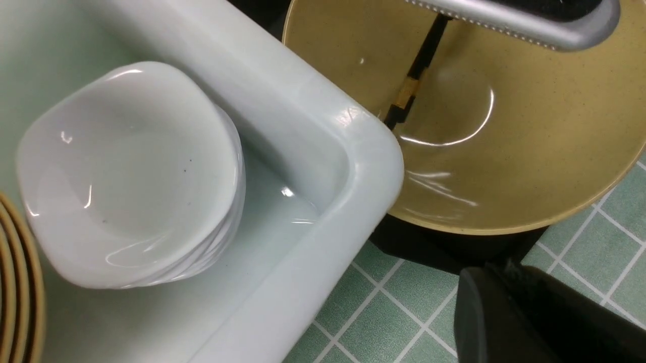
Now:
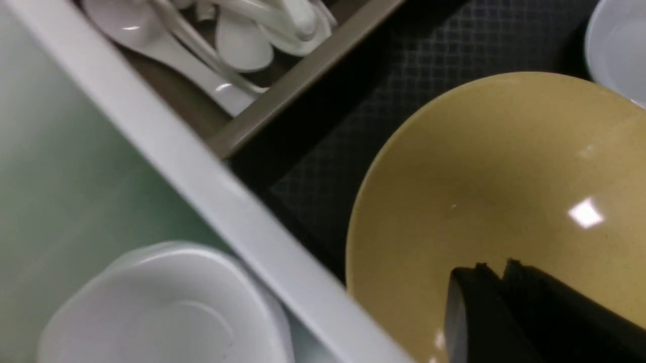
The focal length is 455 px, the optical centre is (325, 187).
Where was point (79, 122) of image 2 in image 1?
[66, 25]
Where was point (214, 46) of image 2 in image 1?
out of view
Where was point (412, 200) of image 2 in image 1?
[356, 41]
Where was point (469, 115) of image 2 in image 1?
out of view
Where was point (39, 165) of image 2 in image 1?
[32, 62]
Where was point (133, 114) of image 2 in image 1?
out of view
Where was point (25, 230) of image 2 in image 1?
[19, 116]
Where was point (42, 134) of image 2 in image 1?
[35, 39]
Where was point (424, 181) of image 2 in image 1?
[366, 23]
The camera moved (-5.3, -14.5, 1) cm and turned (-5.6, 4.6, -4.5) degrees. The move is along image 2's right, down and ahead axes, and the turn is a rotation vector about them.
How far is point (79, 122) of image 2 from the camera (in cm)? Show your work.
In image 1: (66, 25)
Lens distortion: small
Without the rotation = (66, 25) rotated by (5.6, -4.6, 4.5) degrees = (19, -61)
Parallax in y = -61 − 122 = -183 px
Pixels from centre = -61 − 187 = -248 px
Depth = (focal length × move down − pixels from centre × move ahead) / parallax = (455 × (-14.5) − (-248) × 1) / (-183) = (-6597.5 − (-248)) / (-183) = -6349.5 / (-183) = 34.7 cm
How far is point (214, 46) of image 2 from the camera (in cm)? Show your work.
In image 1: out of view, so can't triangulate
Depth by eye ≈ 35.9 cm
